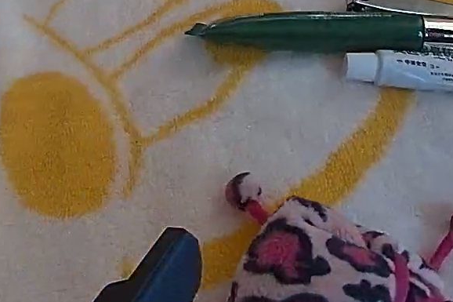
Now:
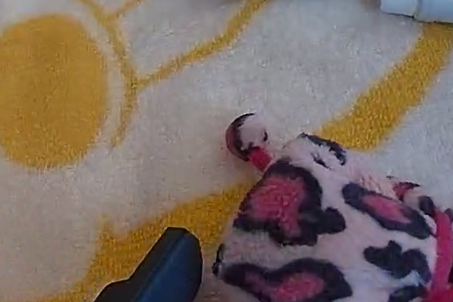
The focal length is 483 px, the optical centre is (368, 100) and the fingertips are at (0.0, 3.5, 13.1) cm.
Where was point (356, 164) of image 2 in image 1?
[334, 220]
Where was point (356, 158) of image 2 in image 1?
[333, 214]
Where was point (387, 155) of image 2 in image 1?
[354, 204]
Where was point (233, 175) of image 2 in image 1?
[232, 222]
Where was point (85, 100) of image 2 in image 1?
[95, 156]
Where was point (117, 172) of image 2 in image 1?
[132, 220]
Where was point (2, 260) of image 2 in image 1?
[32, 298]
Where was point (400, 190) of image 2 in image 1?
[367, 238]
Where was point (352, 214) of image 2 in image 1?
[335, 261]
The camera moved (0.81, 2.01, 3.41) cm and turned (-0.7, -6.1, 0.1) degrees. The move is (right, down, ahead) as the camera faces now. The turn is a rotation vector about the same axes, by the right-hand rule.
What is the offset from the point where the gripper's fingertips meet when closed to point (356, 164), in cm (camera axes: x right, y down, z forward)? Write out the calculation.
Same point in image 1: (334, 220)
Lens distortion: small
Corrected for the turn = (334, 220) rotated by (0.7, 6.1, -0.1) degrees = (386, 214)
Shift in y = 214 - 164 = 50 px
Pixels from centre = 214 - 100 = 114 px
Depth = (focal length · move down - pixels from centre · move ahead) / shift = (483 · 2.01 - 114 · 3.41) / 50 = (970.83 - 388.74) / 50 = 582.09 / 50 = 11.6 cm
Right of the camera = (x - centre x) · depth / focal length = (356 - 368) · 11.6 / 483 = -0.3 cm
Down from the camera = (y - centre y) · depth / focal length = (164 - 100) · 11.6 / 483 = 1.5 cm
From the fingertips = (right, down, depth) - fingertips = (-0.3, 1.5, 11.6) - (0.0, 3.5, 13.1) = (-0.3, -2.0, -1.5) cm
Between the fingers? no
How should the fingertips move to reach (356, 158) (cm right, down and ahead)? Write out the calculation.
Same point in image 1: (333, 214)
Lens distortion: small
Corrected for the turn = (333, 214) rotated by (0.7, 6.1, -0.1) degrees = (385, 208)
Shift in y = 208 - 158 = 50 px
Pixels from centre = 208 - 100 = 108 px
Depth = (focal length · move down - pixels from centre · move ahead) / shift = (483 · 2.01 - 108 · 3.41) / 50 = (970.83 - 368.28) / 50 = 602.55 / 50 = 12.1 cm
Right of the camera = (x - centre x) · depth / focal length = (356 - 368) · 12.1 / 483 = -0.3 cm
Down from the camera = (y - centre y) · depth / focal length = (158 - 100) · 12.1 / 483 = 1.5 cm
From the fingertips = (right, down, depth) - fingertips = (-0.3, 1.5, 12.1) - (0.0, 3.5, 13.1) = (-0.3, -2.0, -1.0) cm
Between the fingers? no
